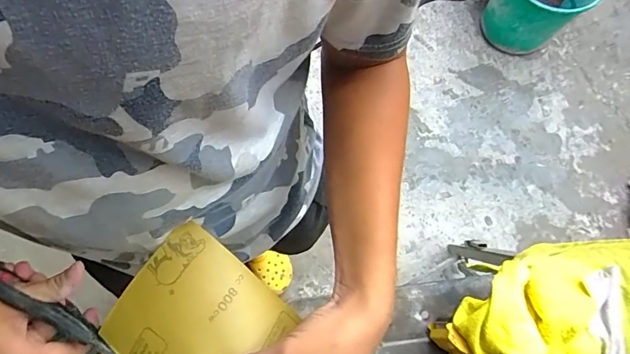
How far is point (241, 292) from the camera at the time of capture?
0.335 meters

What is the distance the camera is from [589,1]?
126.7cm

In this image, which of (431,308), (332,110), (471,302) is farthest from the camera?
(431,308)

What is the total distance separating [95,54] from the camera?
16.5cm

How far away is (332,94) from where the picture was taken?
0.367m

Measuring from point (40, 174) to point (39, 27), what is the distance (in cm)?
11.1

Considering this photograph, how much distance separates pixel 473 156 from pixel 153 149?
1.290 metres

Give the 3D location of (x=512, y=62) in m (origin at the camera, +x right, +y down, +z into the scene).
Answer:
(0.637, -0.373, 1.412)

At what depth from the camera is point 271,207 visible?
422 mm

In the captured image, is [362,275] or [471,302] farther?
[471,302]

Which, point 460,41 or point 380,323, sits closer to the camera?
point 380,323

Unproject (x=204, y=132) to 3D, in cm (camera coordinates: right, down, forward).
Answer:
(-6.9, -2.8, 25.2)

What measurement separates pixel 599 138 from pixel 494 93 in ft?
1.139

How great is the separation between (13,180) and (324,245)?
1.076m

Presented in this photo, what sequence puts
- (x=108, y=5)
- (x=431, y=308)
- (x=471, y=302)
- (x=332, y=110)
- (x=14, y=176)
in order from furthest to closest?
(x=431, y=308), (x=471, y=302), (x=332, y=110), (x=14, y=176), (x=108, y=5)

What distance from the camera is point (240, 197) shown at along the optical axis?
0.377 metres

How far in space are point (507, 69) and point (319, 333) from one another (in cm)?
136.8

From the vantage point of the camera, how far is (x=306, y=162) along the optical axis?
0.447 m

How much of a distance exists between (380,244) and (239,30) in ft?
0.620

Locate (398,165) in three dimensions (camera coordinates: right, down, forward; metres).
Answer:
(0.064, -0.009, 0.336)

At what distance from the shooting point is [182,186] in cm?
29.1

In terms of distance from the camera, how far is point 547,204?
4.401 ft
